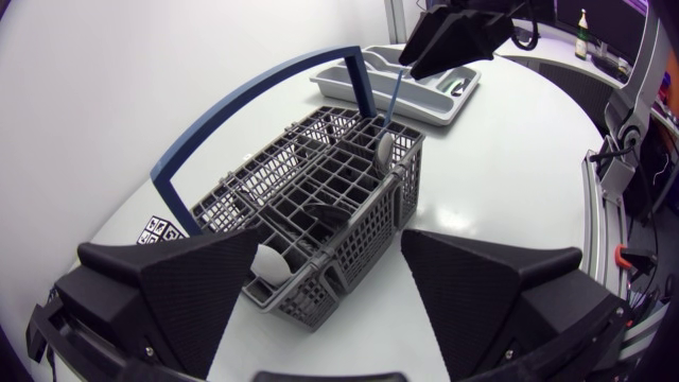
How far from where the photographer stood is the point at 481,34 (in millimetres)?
154

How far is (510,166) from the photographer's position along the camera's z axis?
31.0 cm

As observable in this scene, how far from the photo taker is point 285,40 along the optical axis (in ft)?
2.44

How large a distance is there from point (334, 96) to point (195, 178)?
0.38 meters

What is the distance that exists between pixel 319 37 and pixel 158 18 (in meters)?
0.61

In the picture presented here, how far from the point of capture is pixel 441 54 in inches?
7.40

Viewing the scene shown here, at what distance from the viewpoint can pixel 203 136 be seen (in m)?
0.13

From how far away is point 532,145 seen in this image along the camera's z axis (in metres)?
0.33

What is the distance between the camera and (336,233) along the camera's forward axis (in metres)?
0.17

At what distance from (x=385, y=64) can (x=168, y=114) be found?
628mm

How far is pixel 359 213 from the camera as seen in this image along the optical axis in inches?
7.00

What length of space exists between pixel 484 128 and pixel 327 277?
39.4 cm

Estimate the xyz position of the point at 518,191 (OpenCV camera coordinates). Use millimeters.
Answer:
(279, 27, 275)

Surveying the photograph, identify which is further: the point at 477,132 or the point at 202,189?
the point at 202,189

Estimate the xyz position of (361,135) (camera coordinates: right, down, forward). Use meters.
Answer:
(0.033, -0.039, 0.244)

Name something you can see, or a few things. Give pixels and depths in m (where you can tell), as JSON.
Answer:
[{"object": "spoon", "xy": [381, 155], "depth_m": 0.202}, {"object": "blue utensil", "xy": [394, 97]}]

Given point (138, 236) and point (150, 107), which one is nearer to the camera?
point (138, 236)
